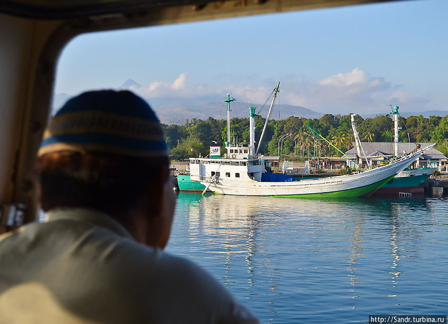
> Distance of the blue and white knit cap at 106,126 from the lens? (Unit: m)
1.16
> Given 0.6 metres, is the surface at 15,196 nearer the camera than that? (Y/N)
N.
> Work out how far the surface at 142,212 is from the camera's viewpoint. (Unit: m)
1.17
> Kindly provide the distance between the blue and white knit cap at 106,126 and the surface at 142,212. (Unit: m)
0.14
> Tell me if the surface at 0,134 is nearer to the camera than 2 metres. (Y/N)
Y.
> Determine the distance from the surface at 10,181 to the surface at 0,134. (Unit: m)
0.08
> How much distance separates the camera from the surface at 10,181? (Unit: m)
1.23
